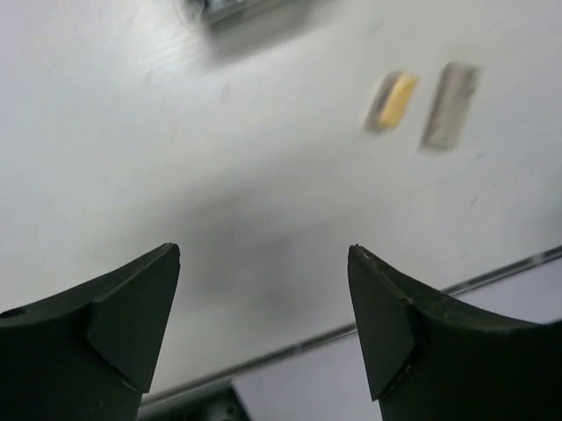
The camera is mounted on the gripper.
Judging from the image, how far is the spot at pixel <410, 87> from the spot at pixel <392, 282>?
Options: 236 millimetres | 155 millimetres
155 millimetres
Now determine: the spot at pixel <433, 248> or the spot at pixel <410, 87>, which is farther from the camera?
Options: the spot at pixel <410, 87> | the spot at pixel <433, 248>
the spot at pixel <433, 248>
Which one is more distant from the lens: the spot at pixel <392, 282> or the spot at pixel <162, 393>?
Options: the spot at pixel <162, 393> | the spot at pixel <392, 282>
the spot at pixel <162, 393>
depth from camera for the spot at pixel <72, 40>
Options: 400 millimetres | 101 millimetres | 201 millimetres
201 millimetres
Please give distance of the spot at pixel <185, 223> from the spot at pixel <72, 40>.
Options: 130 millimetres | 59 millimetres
130 millimetres
